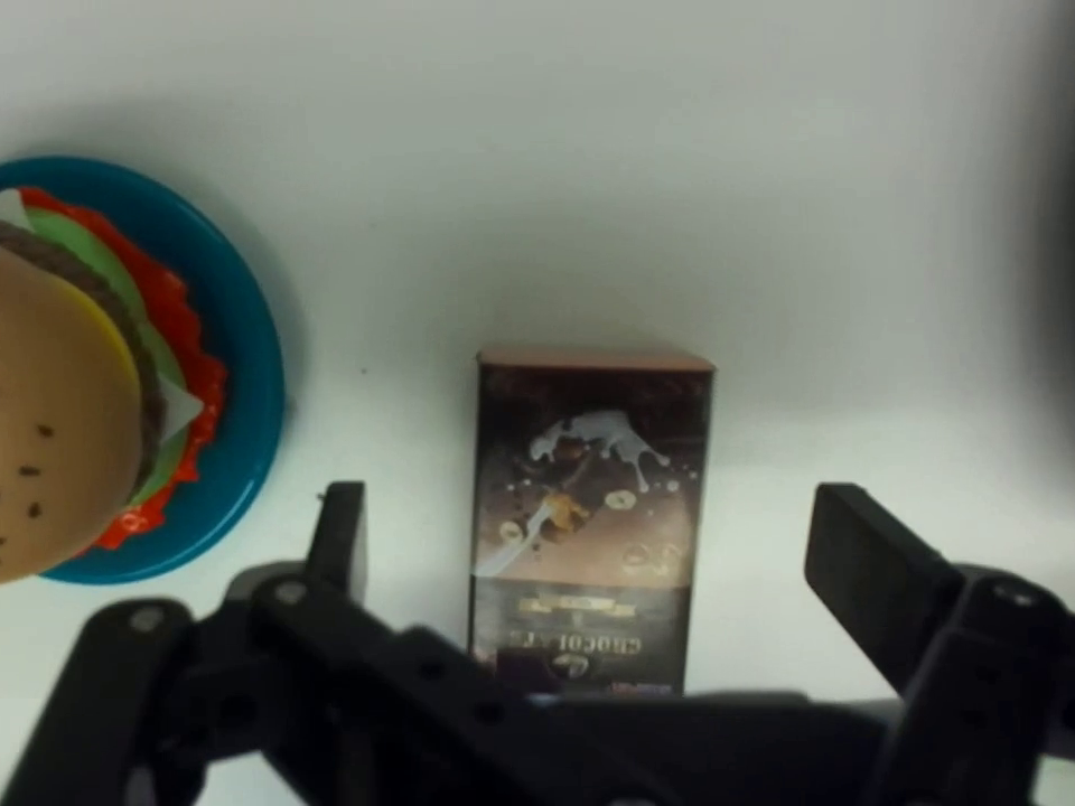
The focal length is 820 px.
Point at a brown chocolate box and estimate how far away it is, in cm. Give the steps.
Location: (594, 418)
Opposite edges: (474, 517), (697, 525)
Span in the image = sqrt((697 - 474)^2 + (525 - 517)^2) = 223 px
Real span ≈ 4.7 cm
Depth = focal length * real span / span in the image = 820 * 4.7 / 223 = 17.3 cm
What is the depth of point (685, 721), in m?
0.093
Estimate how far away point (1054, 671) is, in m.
0.092
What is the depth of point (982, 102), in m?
0.170
